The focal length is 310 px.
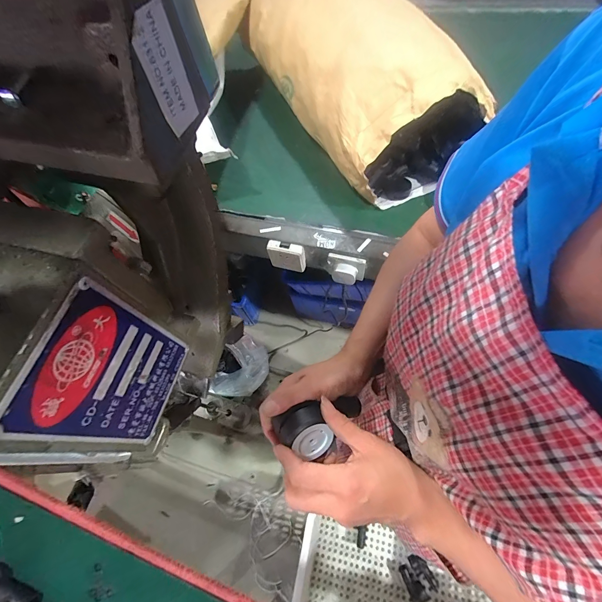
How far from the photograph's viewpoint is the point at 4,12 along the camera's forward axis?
14.4 cm

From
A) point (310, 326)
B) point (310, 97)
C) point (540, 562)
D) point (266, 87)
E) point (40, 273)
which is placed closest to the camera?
point (40, 273)

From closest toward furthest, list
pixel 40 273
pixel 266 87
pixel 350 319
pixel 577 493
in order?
pixel 40 273 < pixel 577 493 < pixel 266 87 < pixel 350 319

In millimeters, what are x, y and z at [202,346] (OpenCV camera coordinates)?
(-89, 41, 284)

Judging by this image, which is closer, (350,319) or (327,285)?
(327,285)

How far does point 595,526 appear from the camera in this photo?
0.15 m

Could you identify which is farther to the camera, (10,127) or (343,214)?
(343,214)

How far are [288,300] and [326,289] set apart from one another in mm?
382

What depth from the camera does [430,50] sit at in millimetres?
621

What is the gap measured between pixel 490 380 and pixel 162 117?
0.754 feet

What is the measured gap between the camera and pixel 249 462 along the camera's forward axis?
117.8cm

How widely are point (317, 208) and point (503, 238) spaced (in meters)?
0.64

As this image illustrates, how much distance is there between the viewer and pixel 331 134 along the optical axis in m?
0.70

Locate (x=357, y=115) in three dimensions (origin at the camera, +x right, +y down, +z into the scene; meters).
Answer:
(0.117, -0.388, 0.657)

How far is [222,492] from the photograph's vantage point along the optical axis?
1240 millimetres

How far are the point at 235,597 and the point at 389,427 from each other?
0.30 meters

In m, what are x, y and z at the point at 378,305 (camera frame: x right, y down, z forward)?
(0.097, 0.005, 0.394)

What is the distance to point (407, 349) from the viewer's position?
0.28 metres

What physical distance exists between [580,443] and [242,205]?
763 mm

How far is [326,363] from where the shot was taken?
354 millimetres

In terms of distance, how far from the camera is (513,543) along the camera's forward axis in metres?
0.21

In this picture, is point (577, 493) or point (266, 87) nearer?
point (577, 493)

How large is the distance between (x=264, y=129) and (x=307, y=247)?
0.47 m
